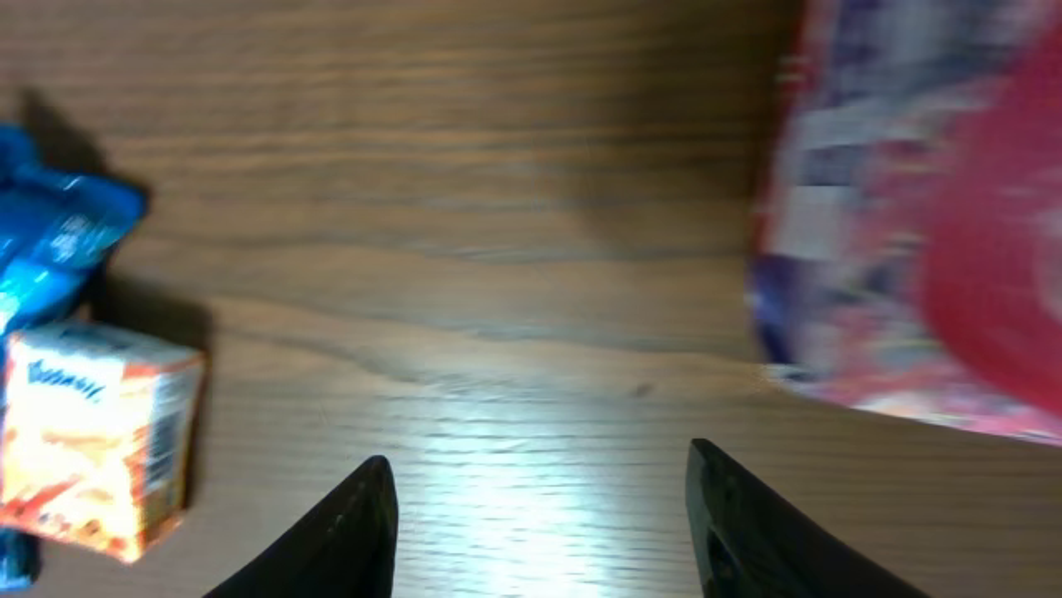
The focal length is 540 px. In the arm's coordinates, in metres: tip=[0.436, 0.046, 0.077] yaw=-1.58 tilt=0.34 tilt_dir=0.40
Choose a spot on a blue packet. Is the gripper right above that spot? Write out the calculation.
Blue packet: at (68, 213)
Spot straight below the gripper: (563, 374)
Gap right in the picture ~ -0.164 m
Gap up in the picture ~ 0.051 m
Picture right, in the arm's axes = (cos(yaw), sin(yaw)) = (cos(-1.58), sin(-1.58)) = (-0.009, -1.000)
Picture up, in the arm's axes = (-sin(yaw), cos(yaw)) = (1.000, -0.009)
Move = gap right * picture right + gap up * picture up = -0.164 * (-0.009, -1.000) + 0.051 * (1.000, -0.009) = (0.052, 0.164) m
Target = tip + move = (0.436, 0.046) + (0.052, 0.164) = (0.488, 0.210) m
Length of the move = sqrt(0.052**2 + 0.164**2) = 0.172 m
Lined up (within 0.02 m)? 0.172 >= 0.02, so no
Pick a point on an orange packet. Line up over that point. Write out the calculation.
Orange packet: at (102, 382)
Spot straight below the gripper: (563, 374)
Gap right in the picture ~ -0.143 m
Gap up in the picture ~ -0.002 m
Picture right, in the arm's axes = (cos(yaw), sin(yaw)) = (cos(-1.58), sin(-1.58)) = (-0.009, -1.000)
Picture up, in the arm's axes = (-sin(yaw), cos(yaw)) = (1.000, -0.009)
Move = gap right * picture right + gap up * picture up = -0.143 * (-0.009, -1.000) + (-0.002) * (1.000, -0.009) = (-0.001, 0.143) m
Target = tip + move = (0.436, 0.046) + (-0.001, 0.143) = (0.435, 0.189) m
Length of the move = sqrt((-0.001)**2 + 0.143**2) = 0.143 m
Lined up before the move (within 0.02 m)? 0.143 >= 0.02, so no
